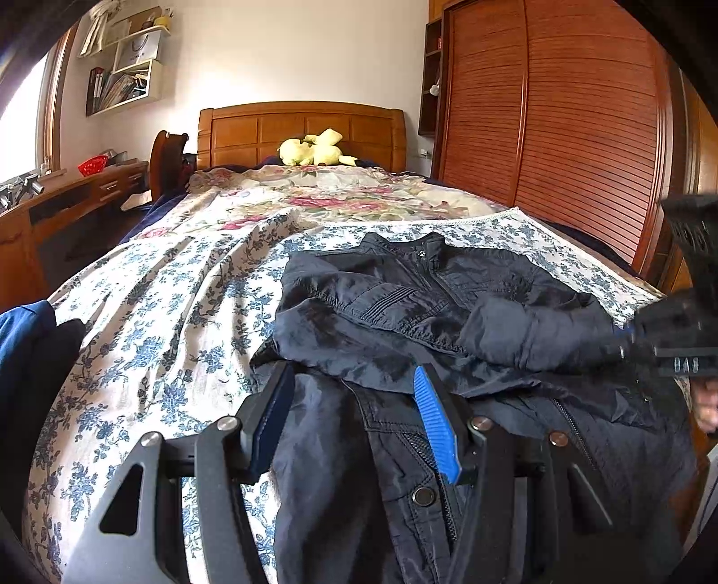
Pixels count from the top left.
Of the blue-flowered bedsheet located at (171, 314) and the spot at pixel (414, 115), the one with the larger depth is the spot at pixel (414, 115).
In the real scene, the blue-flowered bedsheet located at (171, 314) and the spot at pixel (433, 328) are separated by 343 mm, point to point.
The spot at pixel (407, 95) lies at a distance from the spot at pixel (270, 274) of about 2035 mm.
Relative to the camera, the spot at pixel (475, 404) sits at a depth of 202 mm.
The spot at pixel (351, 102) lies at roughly 1617 mm from the camera.
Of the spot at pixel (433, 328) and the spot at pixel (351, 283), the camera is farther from the spot at pixel (351, 283).
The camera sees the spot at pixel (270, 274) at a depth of 443 mm.
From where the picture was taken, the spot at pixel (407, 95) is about 1678 mm away.
